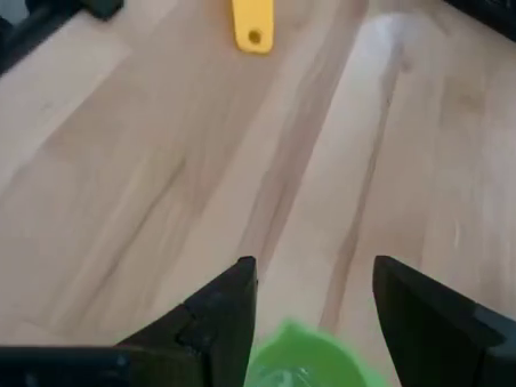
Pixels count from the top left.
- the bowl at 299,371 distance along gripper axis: 48 mm
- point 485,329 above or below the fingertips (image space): below
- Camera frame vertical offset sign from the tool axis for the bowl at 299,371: down
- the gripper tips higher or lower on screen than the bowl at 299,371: higher
